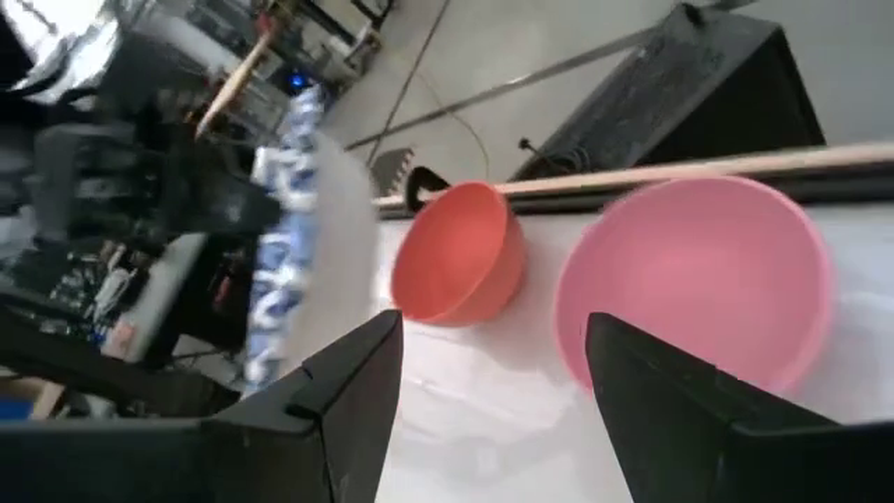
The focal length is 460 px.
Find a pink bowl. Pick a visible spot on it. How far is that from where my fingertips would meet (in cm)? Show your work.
Where the fingertips would meet: at (498, 337), depth ≈ 10.9 cm
Pink bowl: at (693, 280), depth ≈ 30.8 cm
Forward = object depth - fingertip depth = 30.8 - 10.9 = 19.9 cm
Right of the fingertips ≈ 15.2 cm
Down from the fingertips ≈ -0.5 cm
Total distance = sqrt(forward^2 + right^2 + down^2) = sqrt(19.9^2 + 15.2^2 + (-0.5)^2) = 25.0 cm
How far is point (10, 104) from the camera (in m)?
0.216
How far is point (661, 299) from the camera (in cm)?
32.0
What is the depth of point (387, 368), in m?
0.088
